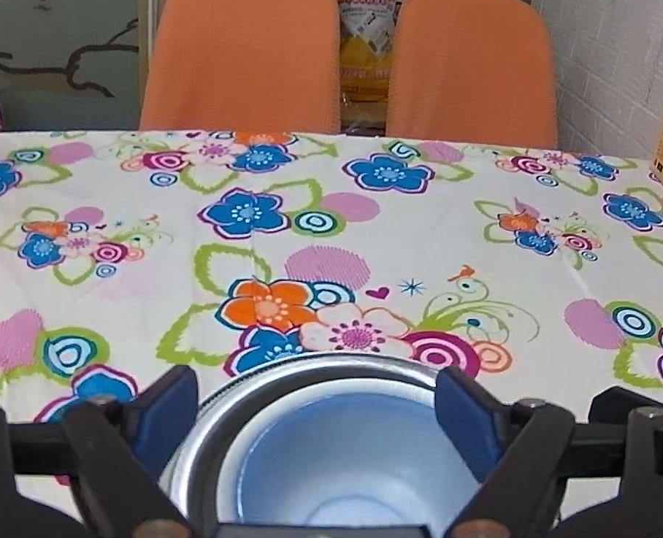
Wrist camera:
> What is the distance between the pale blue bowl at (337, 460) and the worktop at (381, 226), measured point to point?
About 27 centimeters apart.
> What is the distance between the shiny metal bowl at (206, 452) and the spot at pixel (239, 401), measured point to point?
About 3 centimeters apart.
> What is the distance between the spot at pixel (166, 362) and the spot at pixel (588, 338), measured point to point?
About 29 centimeters apart.
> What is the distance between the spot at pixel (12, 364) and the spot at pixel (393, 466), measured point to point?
About 23 centimeters apart.
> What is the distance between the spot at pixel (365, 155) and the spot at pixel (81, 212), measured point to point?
About 30 centimeters apart.
